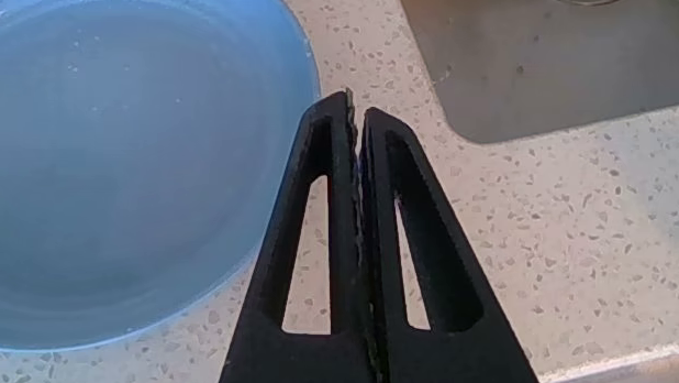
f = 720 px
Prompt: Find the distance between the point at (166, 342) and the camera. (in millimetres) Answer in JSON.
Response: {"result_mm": 263}

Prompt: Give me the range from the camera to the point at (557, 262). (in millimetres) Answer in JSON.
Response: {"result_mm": 279}

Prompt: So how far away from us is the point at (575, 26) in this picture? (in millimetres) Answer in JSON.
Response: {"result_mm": 599}

